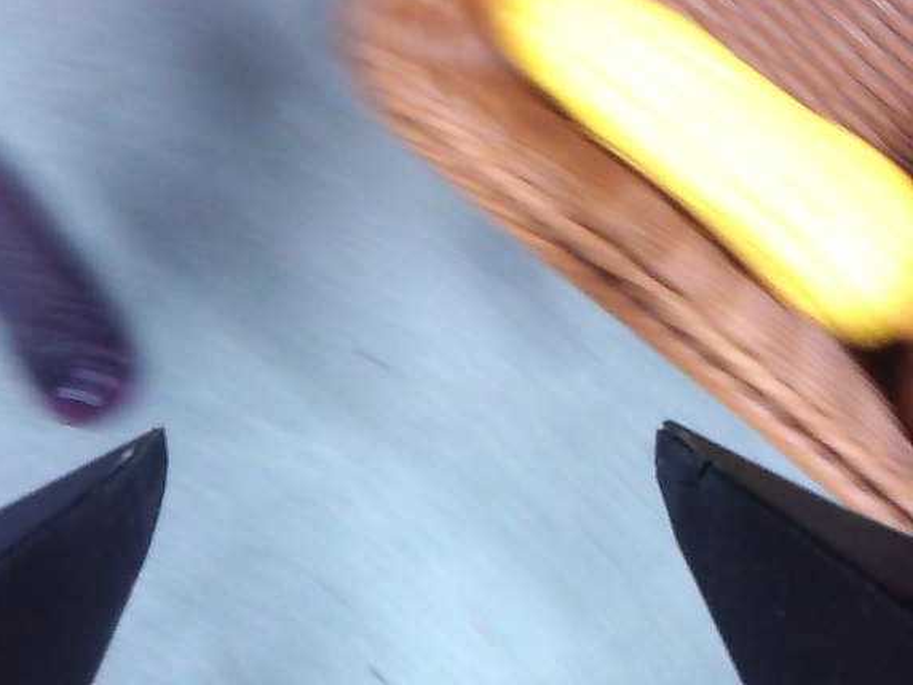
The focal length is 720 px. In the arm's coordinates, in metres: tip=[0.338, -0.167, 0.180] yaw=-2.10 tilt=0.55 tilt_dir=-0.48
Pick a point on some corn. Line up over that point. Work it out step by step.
Corn: pixel (706, 142)
Where the gripper would land: (428, 445)
Offset right in the picture: about 0.082 m
Offset up in the picture: about 0.085 m
Picture right, in the arm's axes = (cos(yaw), sin(yaw)) = (cos(-2.10), sin(-2.10)) = (-0.505, -0.863)
Picture up, in the arm's axes = (-sin(yaw), cos(yaw)) = (0.863, -0.505)
Move = offset right * picture right + offset up * picture up = 0.082 * (-0.505, -0.863) + 0.085 * (0.863, -0.505) = (0.032, -0.114) m
Target = tip + move = (0.338, -0.167) + (0.032, -0.114) = (0.370, -0.281) m
Length of the move = sqrt(0.032^2 + (-0.114)^2) = 0.118 m
Lined up before the move (within 0.02 m)? 0.118 >= 0.02, so no
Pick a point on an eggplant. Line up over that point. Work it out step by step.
Eggplant: pixel (27, 286)
Where the gripper would land: (428, 445)
Offset right in the picture: about -0.146 m
Offset up in the picture: about 0.059 m
Picture right, in the arm's axes = (cos(yaw), sin(yaw)) = (cos(-2.10), sin(-2.10)) = (-0.505, -0.863)
Picture up, in the arm's axes = (-sin(yaw), cos(yaw)) = (0.863, -0.505)
Move = offset right * picture right + offset up * picture up = -0.146 * (-0.505, -0.863) + 0.059 * (0.863, -0.505) = (0.125, 0.096) m
Target = tip + move = (0.338, -0.167) + (0.125, 0.096) = (0.463, -0.071) m
Length of the move = sqrt(0.125^2 + 0.096^2) = 0.158 m
Lined up before the move (within 0.02 m)? 0.158 >= 0.02, so no
